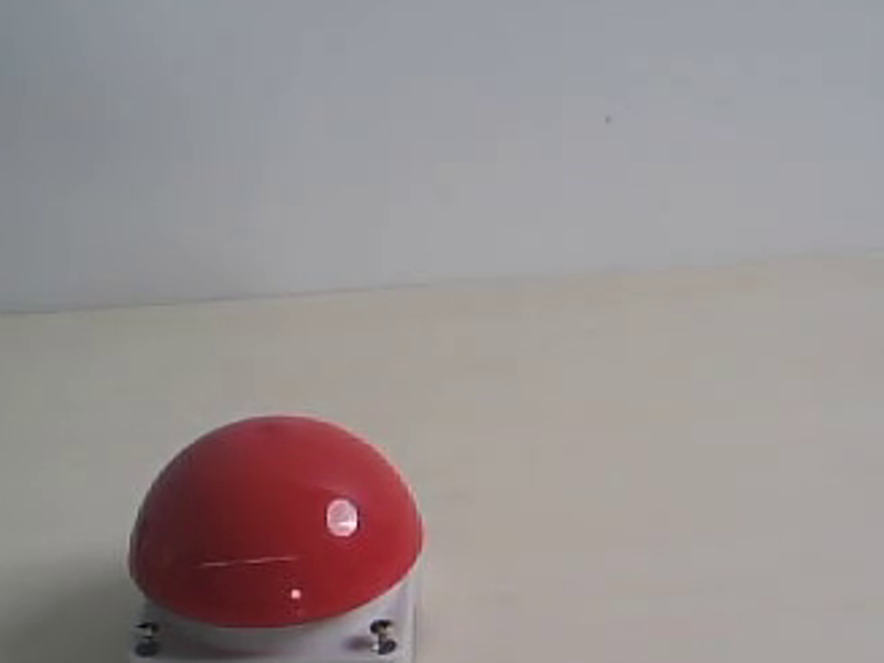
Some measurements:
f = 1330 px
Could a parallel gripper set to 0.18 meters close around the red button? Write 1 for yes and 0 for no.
1
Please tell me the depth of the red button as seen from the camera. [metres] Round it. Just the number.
0.38
